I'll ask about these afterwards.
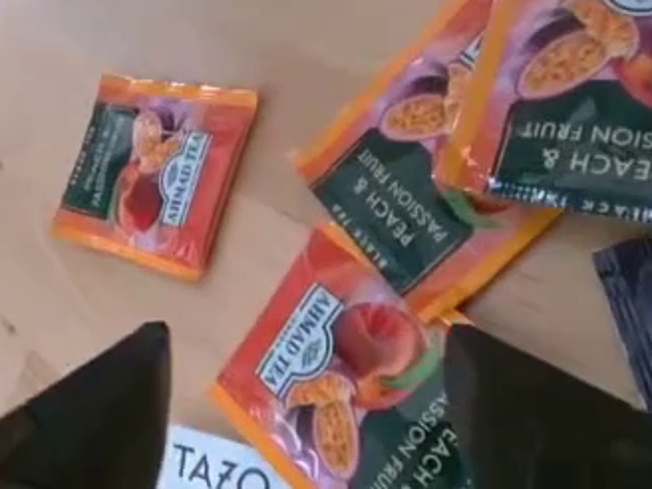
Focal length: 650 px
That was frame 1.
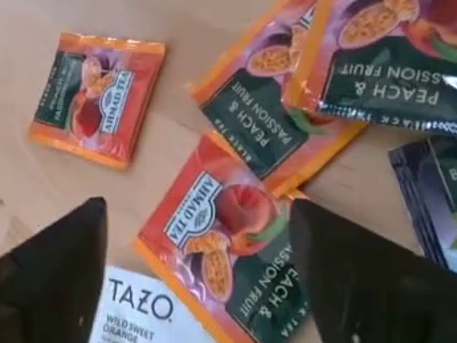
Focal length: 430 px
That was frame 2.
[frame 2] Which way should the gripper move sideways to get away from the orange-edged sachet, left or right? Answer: right
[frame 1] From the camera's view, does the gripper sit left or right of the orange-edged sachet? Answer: right
